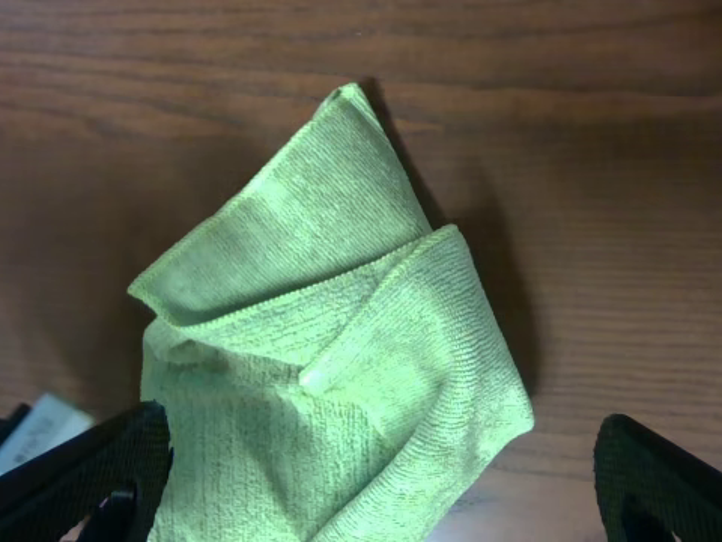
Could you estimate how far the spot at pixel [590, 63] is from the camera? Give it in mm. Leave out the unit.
230
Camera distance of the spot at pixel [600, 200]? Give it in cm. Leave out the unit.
22.6
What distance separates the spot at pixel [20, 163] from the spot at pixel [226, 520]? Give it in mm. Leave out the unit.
244
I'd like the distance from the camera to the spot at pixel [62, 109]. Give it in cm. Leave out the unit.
29.8
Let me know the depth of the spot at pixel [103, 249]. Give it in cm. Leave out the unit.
28.8
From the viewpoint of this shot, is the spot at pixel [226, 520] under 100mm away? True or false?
false
